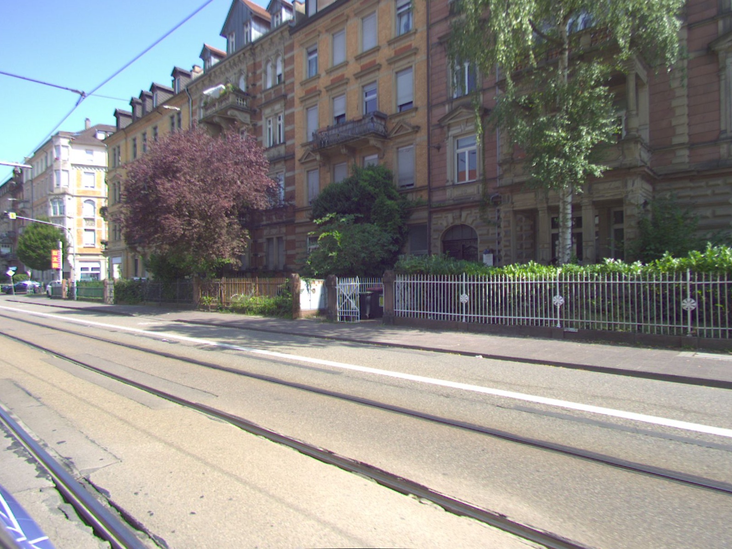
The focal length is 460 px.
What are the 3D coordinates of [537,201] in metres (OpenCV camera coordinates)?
(5.57, -2.28, 14.85)

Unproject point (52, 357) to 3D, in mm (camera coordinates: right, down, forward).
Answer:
(-5702, 1474, 8274)

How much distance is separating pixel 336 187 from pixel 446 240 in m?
5.66

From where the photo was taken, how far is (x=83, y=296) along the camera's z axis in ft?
111

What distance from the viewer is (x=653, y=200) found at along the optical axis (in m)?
14.0

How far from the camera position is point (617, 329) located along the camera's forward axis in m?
9.61

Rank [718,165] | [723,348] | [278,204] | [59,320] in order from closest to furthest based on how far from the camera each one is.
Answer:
[723,348], [718,165], [59,320], [278,204]

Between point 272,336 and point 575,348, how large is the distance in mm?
6798

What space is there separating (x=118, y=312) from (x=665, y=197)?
2257 centimetres

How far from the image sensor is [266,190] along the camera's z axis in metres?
24.7

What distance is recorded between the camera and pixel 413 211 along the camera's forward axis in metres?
20.6

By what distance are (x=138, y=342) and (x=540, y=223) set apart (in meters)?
13.7

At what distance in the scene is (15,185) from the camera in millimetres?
78706

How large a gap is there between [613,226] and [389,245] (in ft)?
29.8

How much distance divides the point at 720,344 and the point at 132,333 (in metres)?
13.2

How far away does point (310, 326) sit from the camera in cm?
1353

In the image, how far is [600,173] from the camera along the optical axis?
11.9 metres

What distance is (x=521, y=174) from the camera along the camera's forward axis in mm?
15195

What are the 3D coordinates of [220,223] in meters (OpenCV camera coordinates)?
(-6.58, -2.27, 20.65)

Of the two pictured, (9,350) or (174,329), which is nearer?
(9,350)

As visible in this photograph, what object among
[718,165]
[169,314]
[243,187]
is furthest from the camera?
[243,187]

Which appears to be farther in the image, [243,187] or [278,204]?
[278,204]

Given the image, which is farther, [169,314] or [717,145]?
[169,314]
